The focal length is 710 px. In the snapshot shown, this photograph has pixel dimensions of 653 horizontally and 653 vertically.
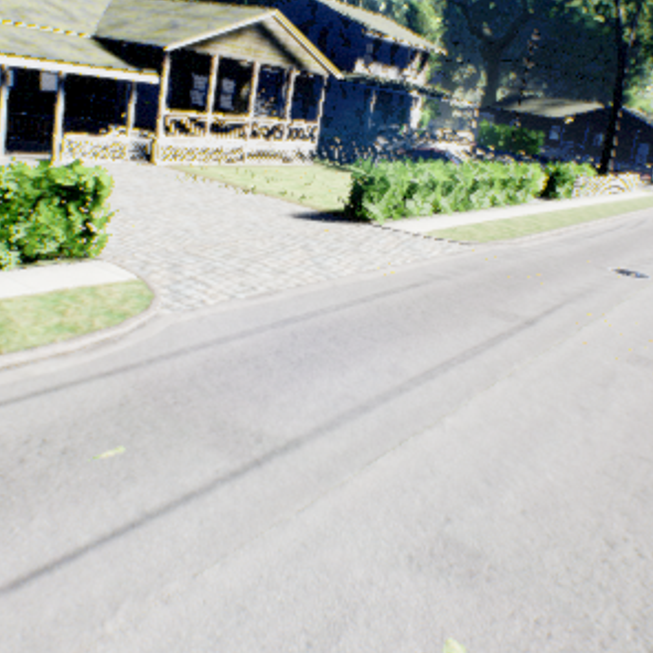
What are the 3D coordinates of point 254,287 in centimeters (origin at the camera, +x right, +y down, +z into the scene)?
(-137, -82, 1373)

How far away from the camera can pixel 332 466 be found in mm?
8039

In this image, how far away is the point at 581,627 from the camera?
625 cm

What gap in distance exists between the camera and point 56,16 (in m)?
26.9

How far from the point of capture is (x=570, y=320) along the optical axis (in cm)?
1497

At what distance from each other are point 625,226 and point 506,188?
6.02 meters

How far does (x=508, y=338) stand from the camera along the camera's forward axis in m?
13.2

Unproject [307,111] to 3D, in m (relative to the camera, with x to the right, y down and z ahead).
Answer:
(-1.21, -14.28, 44.90)

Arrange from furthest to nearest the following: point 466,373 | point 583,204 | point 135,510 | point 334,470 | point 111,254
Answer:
point 583,204
point 111,254
point 466,373
point 334,470
point 135,510

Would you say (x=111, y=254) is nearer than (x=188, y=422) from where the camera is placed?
No

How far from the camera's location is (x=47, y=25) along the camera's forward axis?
83.9ft

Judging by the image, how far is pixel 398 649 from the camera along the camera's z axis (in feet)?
18.8

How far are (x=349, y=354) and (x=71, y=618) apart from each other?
6.35 metres

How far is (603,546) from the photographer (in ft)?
24.2

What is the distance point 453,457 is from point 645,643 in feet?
9.51

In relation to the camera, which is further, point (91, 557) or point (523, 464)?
point (523, 464)

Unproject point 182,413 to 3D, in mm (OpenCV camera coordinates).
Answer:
(-1712, 976, 8688)

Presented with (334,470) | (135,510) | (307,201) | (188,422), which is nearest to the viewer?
(135,510)

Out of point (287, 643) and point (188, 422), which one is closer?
point (287, 643)

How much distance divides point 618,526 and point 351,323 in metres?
5.99

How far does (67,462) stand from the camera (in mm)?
7398

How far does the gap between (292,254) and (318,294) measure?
2.83 m

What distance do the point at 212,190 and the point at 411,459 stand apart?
16948mm
